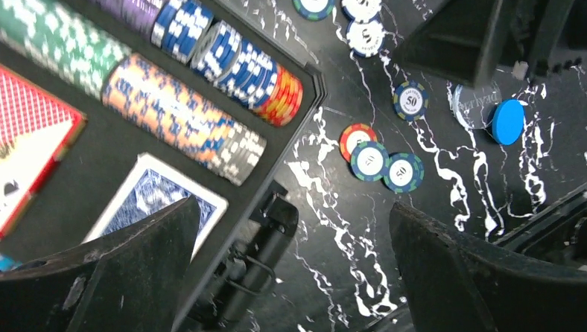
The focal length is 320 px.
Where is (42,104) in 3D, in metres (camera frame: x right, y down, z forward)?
(-0.153, -0.037, 0.196)

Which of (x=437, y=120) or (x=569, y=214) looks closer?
(x=437, y=120)

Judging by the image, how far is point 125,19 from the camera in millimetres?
205

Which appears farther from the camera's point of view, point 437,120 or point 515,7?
point 437,120

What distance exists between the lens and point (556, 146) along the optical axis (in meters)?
0.384

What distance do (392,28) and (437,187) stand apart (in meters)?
0.171

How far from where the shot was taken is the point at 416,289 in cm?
11.5

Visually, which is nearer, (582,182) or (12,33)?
(12,33)

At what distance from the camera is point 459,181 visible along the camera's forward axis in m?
0.351

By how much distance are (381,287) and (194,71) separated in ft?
0.909

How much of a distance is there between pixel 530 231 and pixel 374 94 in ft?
0.860

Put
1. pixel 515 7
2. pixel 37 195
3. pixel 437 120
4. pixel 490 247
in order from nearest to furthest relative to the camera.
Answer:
pixel 490 247
pixel 515 7
pixel 37 195
pixel 437 120

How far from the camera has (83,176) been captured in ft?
0.692

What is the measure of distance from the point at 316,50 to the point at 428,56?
0.365ft

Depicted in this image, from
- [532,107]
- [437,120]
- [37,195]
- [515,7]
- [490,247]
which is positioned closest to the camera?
[490,247]

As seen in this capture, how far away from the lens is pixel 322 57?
30.1 cm

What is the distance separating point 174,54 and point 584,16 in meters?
0.239

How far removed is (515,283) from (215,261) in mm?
207

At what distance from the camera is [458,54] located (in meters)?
0.203

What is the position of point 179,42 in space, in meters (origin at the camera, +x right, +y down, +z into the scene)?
(-0.074, -0.080, 0.209)

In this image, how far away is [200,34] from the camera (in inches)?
8.20

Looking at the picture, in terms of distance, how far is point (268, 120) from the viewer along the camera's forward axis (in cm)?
24.2

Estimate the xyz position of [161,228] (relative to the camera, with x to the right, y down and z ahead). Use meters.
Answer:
(-0.045, 0.022, 0.110)
